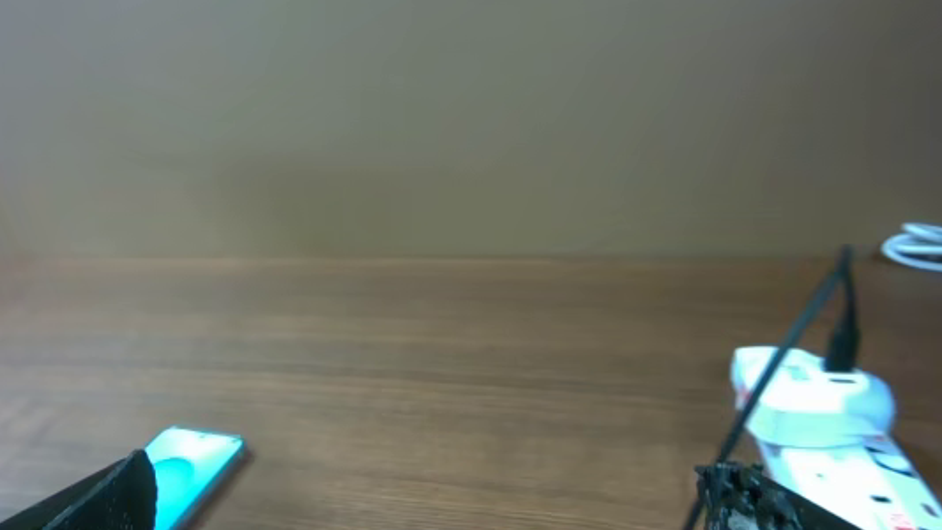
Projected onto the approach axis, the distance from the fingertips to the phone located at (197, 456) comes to 8.4 inches.
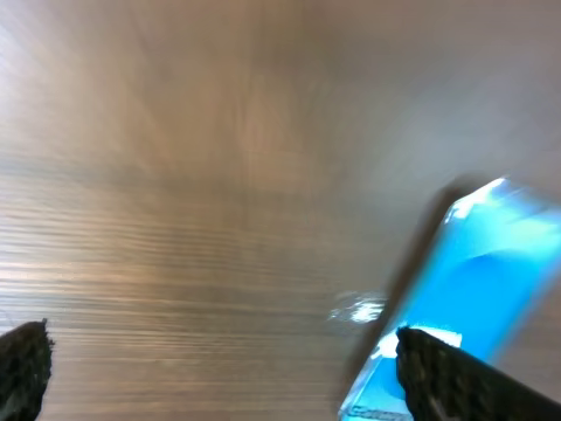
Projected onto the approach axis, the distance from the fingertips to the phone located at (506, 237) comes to 3.5 inches.
